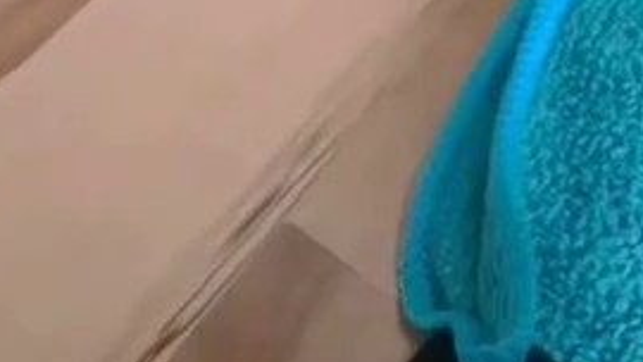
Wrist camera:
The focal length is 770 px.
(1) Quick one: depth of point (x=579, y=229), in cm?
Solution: 11.5
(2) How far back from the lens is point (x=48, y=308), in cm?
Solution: 10.3
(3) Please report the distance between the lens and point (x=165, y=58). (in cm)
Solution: 11.6
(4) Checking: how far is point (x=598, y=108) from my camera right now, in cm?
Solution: 12.2
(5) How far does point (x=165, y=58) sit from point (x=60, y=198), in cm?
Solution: 2.5
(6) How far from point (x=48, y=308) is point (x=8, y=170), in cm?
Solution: 2.0
